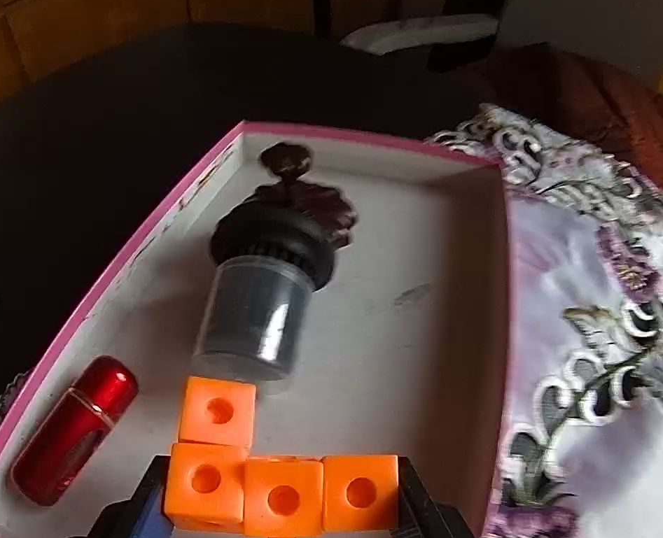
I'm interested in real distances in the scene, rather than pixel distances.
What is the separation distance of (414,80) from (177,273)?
0.350 meters

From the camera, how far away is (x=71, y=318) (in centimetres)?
17.1

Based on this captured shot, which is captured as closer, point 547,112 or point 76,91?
point 76,91

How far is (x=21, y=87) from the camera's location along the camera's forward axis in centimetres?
63.3

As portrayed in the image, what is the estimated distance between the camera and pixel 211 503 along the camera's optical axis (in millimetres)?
87

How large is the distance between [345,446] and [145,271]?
5.67 inches

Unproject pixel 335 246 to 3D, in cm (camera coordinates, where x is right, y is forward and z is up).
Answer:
(0.2, 19.4, 1.0)

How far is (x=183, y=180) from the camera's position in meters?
0.249

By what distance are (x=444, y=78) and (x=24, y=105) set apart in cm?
58.5

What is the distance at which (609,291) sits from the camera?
23.0cm

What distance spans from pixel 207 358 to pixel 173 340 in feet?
0.161

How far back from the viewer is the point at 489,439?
14.2cm

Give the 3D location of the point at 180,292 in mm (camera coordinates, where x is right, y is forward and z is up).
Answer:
(-80, 220, -11)

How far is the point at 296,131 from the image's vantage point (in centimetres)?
29.4

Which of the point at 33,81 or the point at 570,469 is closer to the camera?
the point at 570,469

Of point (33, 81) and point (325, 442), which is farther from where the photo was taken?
point (33, 81)

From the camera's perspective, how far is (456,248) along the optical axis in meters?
0.243
